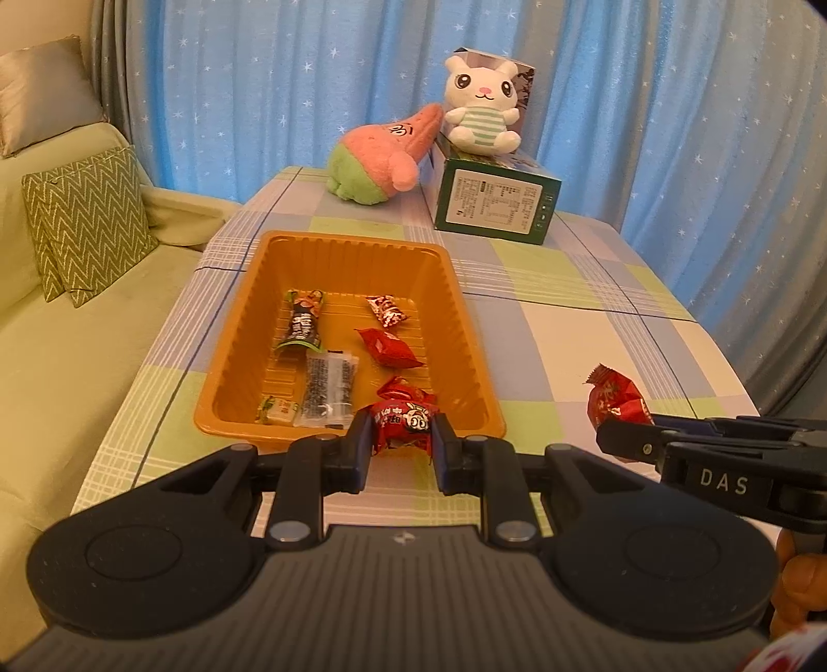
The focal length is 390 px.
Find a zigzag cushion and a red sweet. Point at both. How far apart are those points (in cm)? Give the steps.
Zigzag cushion: pixel (87, 215), depth ≈ 77.8 cm
Red sweet: pixel (386, 348), depth ≈ 35.6 cm
Difference in the image plane ≈ 92.9 cm
Depth difference = 77.8 - 35.6 = 42.2 cm
Total distance = sqrt(difference in the image plane^2 + depth difference^2) = sqrt(92.9^2 + 42.2^2) = 102.0 cm
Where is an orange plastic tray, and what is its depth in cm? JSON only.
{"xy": [351, 269], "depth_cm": 44.7}
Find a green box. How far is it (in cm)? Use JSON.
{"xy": [506, 194], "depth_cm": 59.7}
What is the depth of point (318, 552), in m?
0.05
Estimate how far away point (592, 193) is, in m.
0.88
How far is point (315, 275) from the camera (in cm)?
44.4
